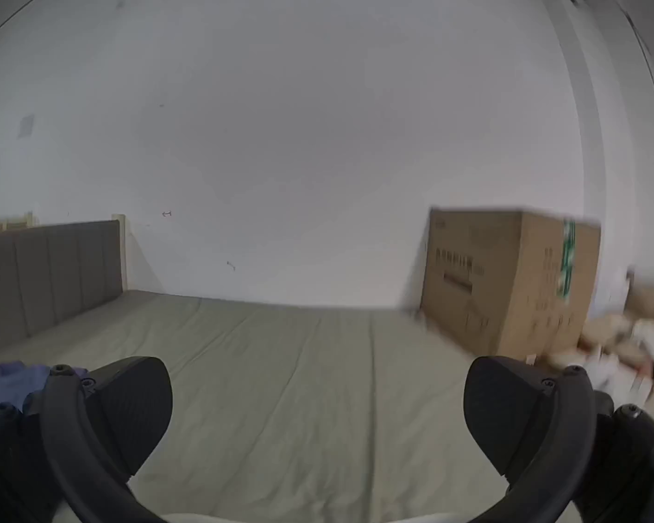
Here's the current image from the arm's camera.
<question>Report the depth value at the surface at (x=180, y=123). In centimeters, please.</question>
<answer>98.3 cm</answer>
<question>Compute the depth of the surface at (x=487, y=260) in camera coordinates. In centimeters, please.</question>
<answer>77.7 cm</answer>
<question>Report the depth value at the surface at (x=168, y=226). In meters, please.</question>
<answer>1.075 m</answer>
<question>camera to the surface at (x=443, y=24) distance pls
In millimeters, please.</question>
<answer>969 mm</answer>
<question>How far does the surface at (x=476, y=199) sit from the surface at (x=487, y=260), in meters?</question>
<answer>0.579 m</answer>
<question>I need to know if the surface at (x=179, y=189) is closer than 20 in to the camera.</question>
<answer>no</answer>
